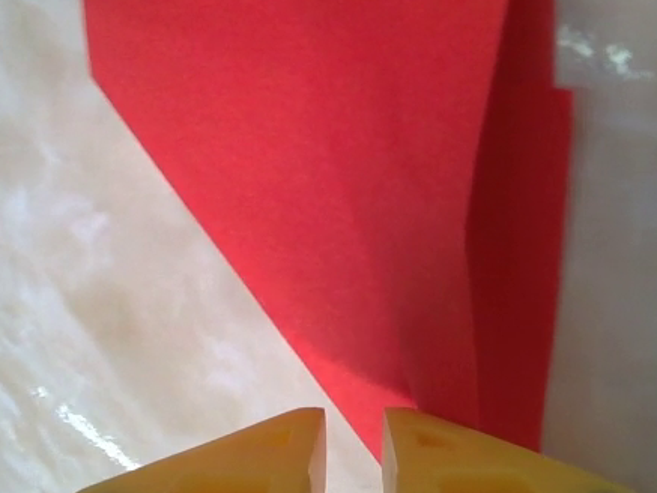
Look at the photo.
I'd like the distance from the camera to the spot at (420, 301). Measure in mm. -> About 98mm.
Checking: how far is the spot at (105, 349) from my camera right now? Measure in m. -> Depth: 0.152m.
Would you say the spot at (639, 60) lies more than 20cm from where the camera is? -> no
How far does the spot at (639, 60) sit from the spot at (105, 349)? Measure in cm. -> About 13.4cm apart.
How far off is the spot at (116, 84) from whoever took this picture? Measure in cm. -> It's about 12.3cm away.
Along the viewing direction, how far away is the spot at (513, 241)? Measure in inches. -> Approximately 3.4in.
